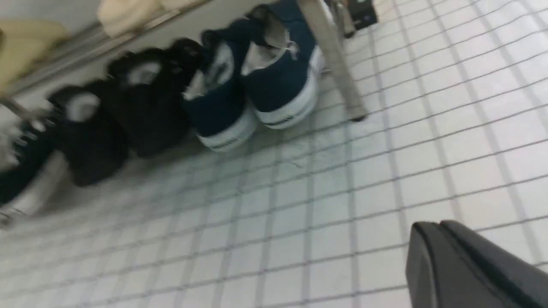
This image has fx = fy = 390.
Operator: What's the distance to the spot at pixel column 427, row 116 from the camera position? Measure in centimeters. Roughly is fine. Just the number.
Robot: 44
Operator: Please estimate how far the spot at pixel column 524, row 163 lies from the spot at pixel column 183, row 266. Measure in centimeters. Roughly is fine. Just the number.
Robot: 38
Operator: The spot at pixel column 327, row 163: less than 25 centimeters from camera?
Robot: Nope.
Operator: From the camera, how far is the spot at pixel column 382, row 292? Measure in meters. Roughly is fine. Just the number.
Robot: 0.34
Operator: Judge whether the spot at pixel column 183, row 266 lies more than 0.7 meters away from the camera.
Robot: Nope.
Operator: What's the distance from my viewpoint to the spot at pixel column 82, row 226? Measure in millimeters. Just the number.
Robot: 671
